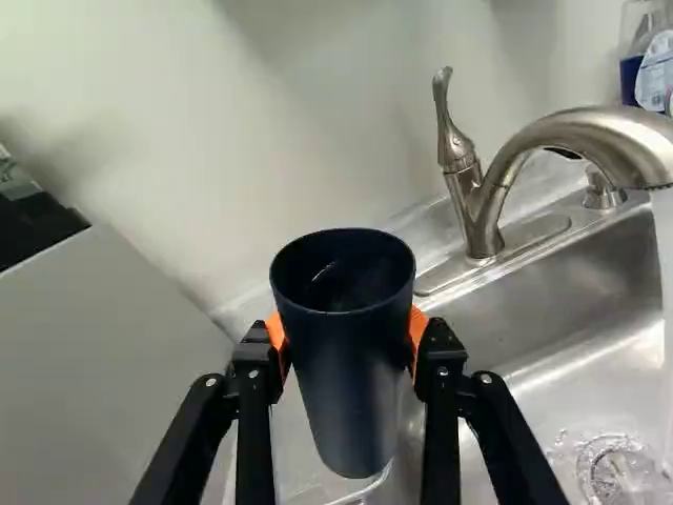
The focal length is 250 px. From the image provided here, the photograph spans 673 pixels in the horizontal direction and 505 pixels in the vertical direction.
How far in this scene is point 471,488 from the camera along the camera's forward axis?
35.5cm

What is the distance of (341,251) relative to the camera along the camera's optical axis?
0.164m

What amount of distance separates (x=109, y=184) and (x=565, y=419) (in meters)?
0.801

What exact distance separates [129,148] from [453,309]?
0.557 m

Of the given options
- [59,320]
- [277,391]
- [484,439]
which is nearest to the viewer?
[484,439]

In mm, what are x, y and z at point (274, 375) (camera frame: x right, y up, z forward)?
(-37, -59, 131)

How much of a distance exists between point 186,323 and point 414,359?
1.345 ft

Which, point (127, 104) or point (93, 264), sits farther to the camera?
point (127, 104)

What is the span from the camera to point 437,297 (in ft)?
1.292

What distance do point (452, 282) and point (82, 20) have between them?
2.056 ft

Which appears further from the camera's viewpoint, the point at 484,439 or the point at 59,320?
the point at 59,320

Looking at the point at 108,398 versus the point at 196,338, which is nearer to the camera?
the point at 108,398

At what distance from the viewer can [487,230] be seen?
35.9 centimetres

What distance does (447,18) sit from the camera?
0.350 meters

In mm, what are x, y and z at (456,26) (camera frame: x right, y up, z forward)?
(159, 339, 355)

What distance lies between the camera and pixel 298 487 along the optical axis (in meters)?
0.265

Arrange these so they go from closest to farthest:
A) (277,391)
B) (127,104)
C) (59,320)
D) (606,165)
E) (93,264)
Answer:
(277,391) < (606,165) < (59,320) < (93,264) < (127,104)

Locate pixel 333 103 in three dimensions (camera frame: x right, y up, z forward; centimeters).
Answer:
(-1.9, 24.2, 38.4)

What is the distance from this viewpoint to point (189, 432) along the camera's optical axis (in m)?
0.096

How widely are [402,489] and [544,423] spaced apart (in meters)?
0.250

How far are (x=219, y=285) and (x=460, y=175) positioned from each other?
46.8 cm

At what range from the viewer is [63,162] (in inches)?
14.93

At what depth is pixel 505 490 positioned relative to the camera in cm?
8.9
